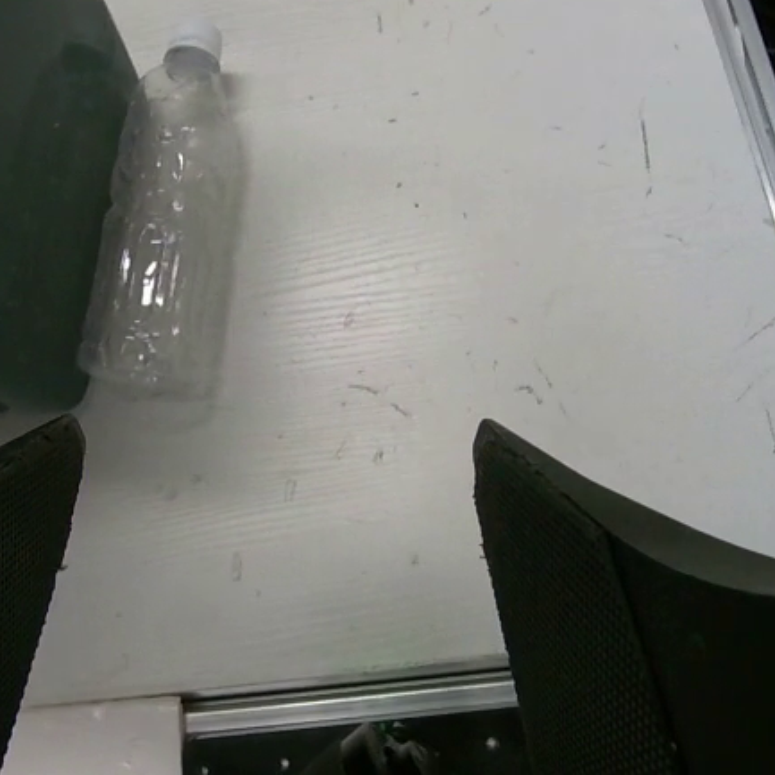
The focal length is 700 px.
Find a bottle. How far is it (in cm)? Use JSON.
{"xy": [163, 283], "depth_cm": 34.5}
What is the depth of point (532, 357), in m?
0.369
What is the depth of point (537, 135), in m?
0.396
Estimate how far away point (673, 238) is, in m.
0.373
